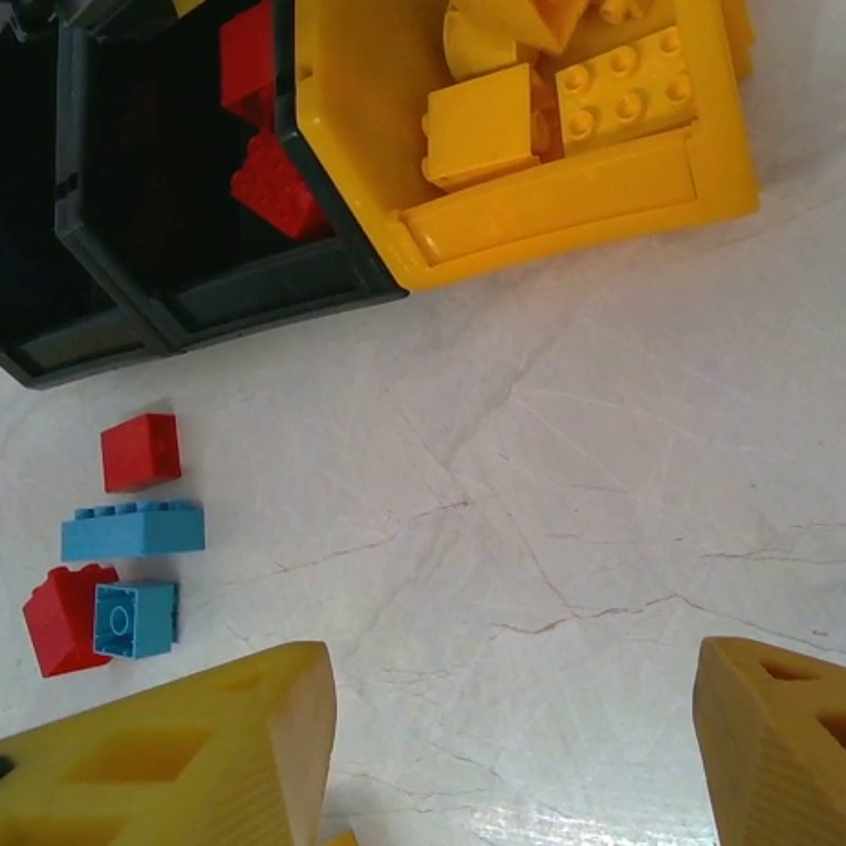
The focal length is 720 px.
<question>If the yellow brick at column 629, row 94 tows the blue studded plastic brick at column 140, row 526 behind it, which way is the pair heading in the image, right or left?</question>
<answer>right</answer>
<question>As the camera sees it, on which side, right or left, is the blue studded plastic brick at column 140, row 526 free to be touched without a sideways swipe also catching the yellow brick at column 629, row 94?</question>
<answer>left</answer>
<question>If the rule is 'grab the yellow brick at column 629, row 94 unless it is farther from the camera than the blue lego at column 136, row 625', should the yellow brick at column 629, row 94 be grabbed?</question>
<answer>yes</answer>
